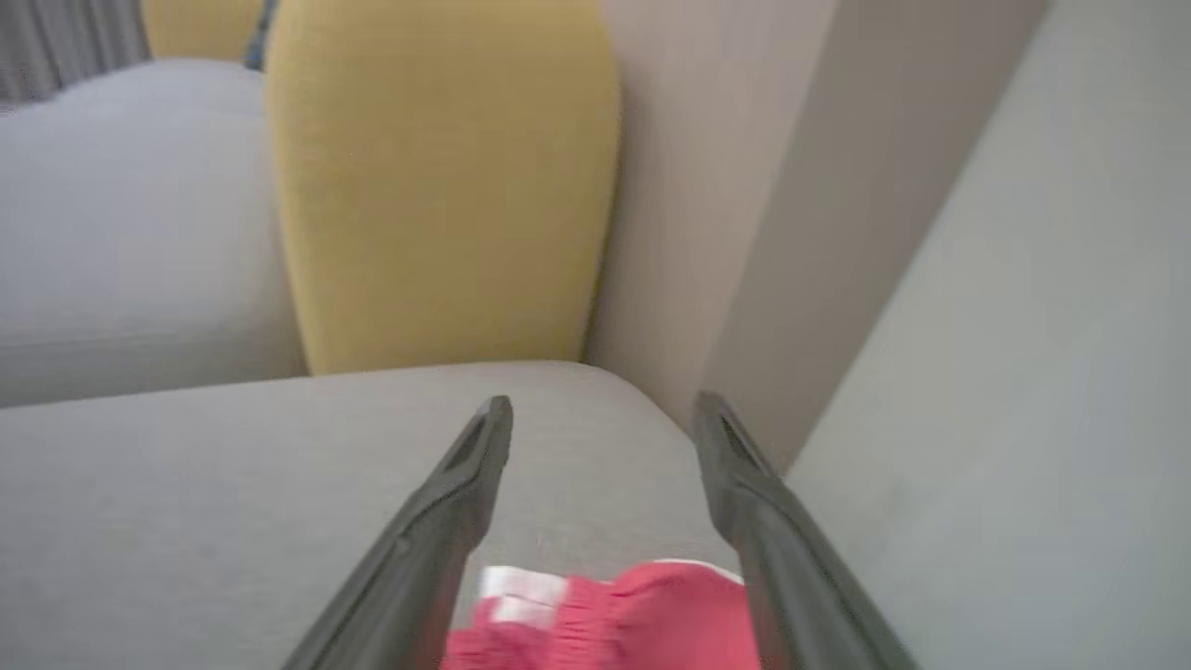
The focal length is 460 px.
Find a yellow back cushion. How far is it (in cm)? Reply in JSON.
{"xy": [437, 177], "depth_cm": 38.0}
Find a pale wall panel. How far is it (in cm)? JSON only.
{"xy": [744, 205], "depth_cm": 36.4}
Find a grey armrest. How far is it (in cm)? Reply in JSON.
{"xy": [1023, 372], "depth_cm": 42.0}
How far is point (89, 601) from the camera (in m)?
0.182
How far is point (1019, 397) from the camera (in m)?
0.424
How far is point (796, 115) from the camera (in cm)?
31.7
